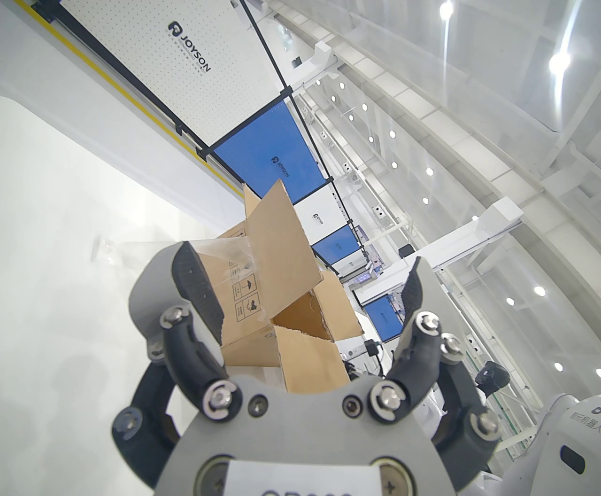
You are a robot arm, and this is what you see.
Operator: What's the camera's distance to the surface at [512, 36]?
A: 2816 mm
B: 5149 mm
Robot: B
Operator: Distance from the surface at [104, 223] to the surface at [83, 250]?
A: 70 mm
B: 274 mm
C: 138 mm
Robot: A
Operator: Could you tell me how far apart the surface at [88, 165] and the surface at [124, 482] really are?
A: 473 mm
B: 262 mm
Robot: A
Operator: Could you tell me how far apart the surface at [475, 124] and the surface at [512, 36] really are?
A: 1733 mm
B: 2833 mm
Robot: B
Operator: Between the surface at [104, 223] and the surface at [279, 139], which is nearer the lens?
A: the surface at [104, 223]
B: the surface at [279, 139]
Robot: A
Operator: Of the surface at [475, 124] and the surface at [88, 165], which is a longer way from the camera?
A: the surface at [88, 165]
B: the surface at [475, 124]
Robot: B
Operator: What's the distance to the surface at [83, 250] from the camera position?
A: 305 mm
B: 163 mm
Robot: A
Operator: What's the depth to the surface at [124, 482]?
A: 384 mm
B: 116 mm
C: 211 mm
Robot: C
